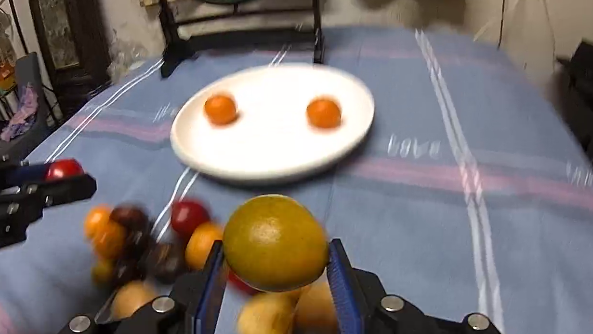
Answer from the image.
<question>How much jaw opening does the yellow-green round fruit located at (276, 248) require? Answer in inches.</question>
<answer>1.5 in</answer>
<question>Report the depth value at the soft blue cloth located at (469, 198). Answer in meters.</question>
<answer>0.248 m</answer>
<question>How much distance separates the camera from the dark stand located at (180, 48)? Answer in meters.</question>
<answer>0.629 m</answer>
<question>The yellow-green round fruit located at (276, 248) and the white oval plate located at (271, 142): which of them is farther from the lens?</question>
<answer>the white oval plate</answer>
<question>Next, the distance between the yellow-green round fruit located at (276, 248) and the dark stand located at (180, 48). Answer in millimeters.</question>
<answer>661 mm</answer>
